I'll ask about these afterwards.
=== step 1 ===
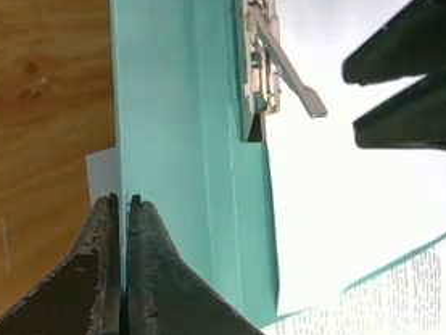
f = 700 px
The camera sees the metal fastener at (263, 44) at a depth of 33.2 centimeters.
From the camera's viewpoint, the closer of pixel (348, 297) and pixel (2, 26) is pixel (2, 26).
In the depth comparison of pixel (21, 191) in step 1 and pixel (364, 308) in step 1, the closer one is pixel (21, 191) in step 1.
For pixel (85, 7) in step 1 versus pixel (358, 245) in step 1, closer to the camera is pixel (85, 7) in step 1.
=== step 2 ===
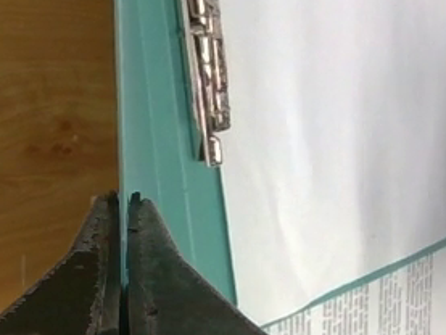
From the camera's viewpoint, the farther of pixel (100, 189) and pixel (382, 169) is pixel (382, 169).
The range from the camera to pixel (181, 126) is 33.3 centimeters.
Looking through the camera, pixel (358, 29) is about 41.4 centimeters away.
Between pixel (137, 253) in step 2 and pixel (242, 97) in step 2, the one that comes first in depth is pixel (137, 253) in step 2.
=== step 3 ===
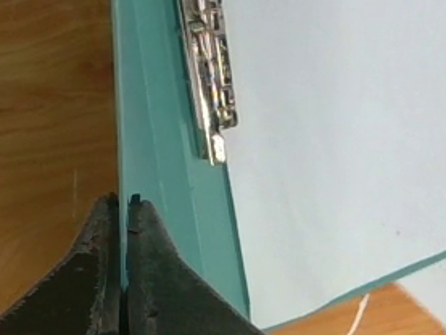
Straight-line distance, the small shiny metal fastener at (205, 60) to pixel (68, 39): 6.5 centimeters.
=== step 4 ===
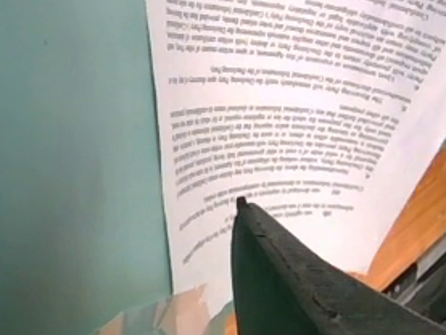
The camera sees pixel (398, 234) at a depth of 48.5 centimeters.
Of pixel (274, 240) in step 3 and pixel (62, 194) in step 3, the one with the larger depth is pixel (274, 240) in step 3.
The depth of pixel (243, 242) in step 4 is 13.1 centimeters.
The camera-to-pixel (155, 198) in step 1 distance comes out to 31.0 centimeters.
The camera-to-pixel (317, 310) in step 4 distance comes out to 9.1 centimeters.
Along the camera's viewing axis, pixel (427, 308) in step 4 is 54.7 centimeters out.
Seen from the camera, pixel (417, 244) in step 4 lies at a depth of 51.0 centimeters.
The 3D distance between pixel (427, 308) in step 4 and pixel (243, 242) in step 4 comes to 45.0 centimeters.
